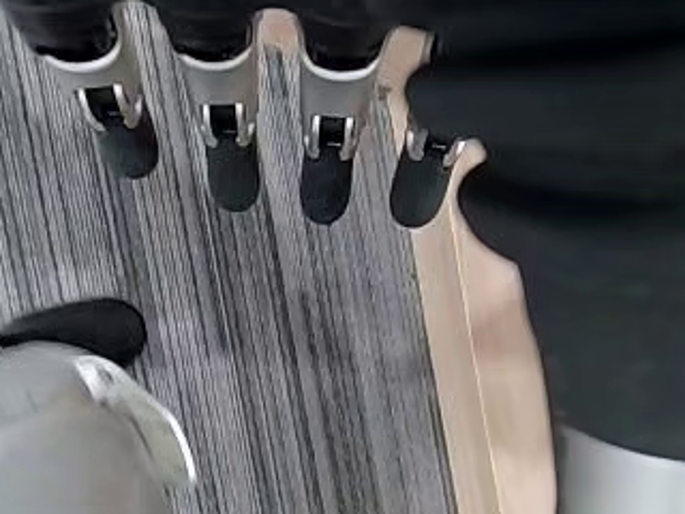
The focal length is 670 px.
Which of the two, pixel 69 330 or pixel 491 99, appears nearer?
pixel 491 99

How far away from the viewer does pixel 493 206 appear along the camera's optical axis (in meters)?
0.072

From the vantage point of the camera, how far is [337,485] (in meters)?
0.585

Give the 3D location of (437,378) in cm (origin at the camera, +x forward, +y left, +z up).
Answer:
(64.7, -9.2, -11.7)

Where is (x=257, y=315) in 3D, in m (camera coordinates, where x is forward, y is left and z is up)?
(0.578, 0.073, -0.051)

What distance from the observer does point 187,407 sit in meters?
0.532

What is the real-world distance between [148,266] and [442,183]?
0.406m

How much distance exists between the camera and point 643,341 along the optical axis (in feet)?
0.216

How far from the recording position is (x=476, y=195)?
0.073 metres

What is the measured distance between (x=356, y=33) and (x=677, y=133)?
73 mm

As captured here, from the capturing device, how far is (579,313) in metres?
0.069

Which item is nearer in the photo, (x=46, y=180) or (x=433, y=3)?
(x=433, y=3)

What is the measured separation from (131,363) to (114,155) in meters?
0.373

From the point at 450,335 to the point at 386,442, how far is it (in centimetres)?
11.6

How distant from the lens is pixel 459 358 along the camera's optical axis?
0.622m

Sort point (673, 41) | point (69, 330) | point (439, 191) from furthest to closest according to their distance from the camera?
1. point (69, 330)
2. point (439, 191)
3. point (673, 41)

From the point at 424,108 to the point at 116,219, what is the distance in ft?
1.634

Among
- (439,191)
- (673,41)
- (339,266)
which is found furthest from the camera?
(339,266)

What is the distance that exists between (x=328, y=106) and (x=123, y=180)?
0.421m

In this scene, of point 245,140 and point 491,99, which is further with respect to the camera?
point 245,140

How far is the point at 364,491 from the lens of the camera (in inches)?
23.55

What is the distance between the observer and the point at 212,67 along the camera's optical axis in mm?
151

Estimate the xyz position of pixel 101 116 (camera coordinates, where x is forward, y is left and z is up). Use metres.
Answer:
(0.161, 0.057, 0.033)
